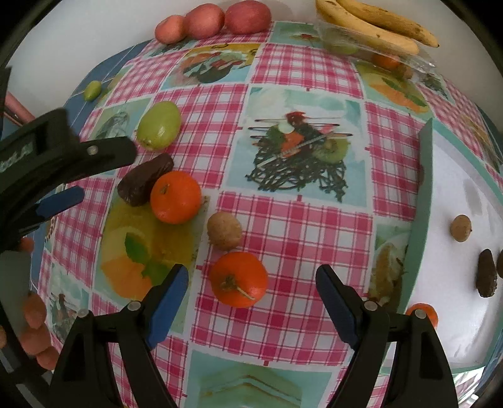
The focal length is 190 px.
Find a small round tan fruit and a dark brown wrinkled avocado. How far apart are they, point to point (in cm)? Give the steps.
Small round tan fruit: pixel (224, 228), depth ≈ 12.0 cm
Dark brown wrinkled avocado: pixel (135, 187), depth ≈ 12.9 cm
Offset across the image ≈ 7.8 cm
Depth offset = 12.9 - 12.0 = 0.9 cm
Distance = sqrt(offset across the image^2 + depth offset^2) = sqrt(7.8^2 + 0.9^2) = 7.9 cm
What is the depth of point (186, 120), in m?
0.170
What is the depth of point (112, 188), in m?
0.164
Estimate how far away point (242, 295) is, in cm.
10.0
